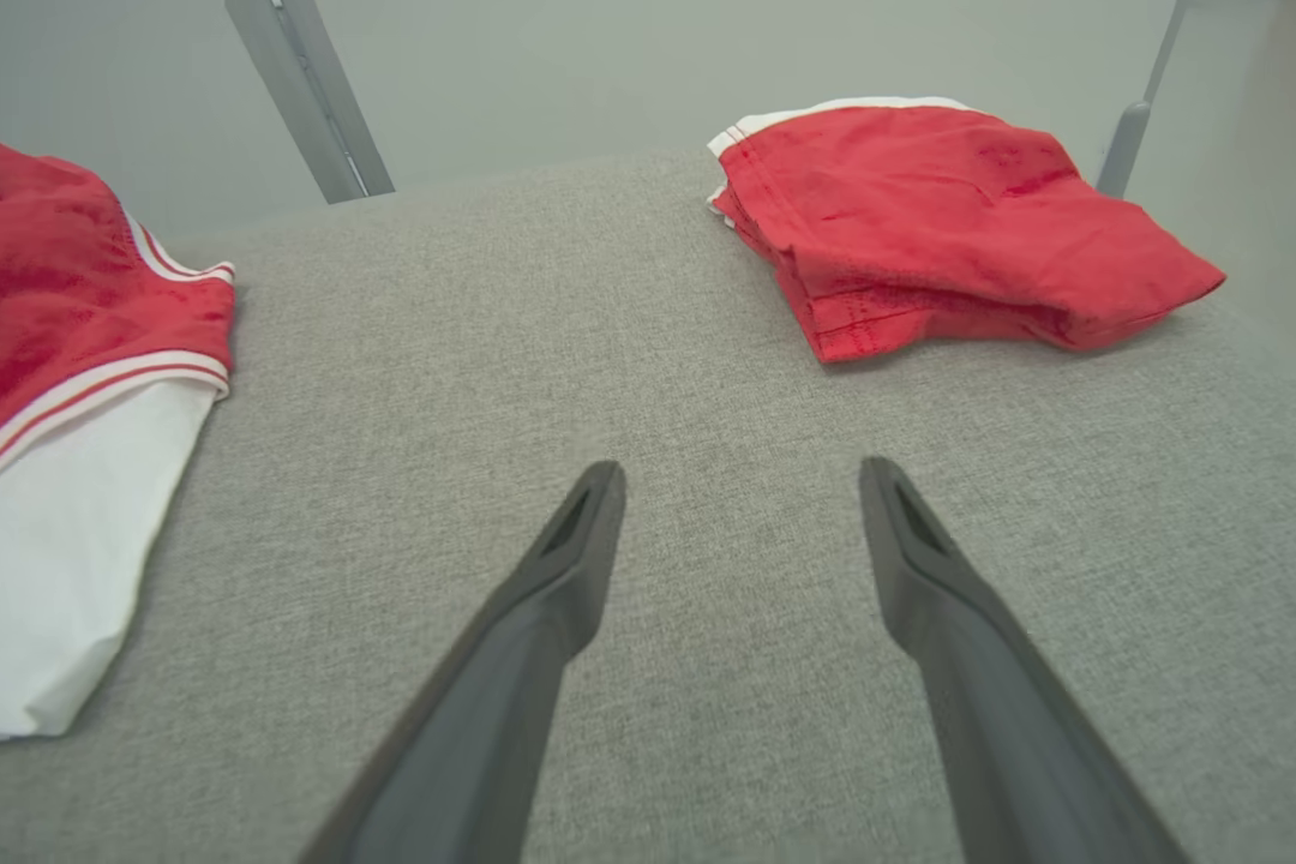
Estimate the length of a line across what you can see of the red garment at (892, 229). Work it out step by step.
True span: about 16.8 cm
Edge pixels: (742, 237), (1147, 216)
Apparent span = sqrt((1147 - 742)^2 + (237 - 216)^2) = 406 px
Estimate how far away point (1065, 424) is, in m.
0.193
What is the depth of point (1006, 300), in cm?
20.4
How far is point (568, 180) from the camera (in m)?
0.356
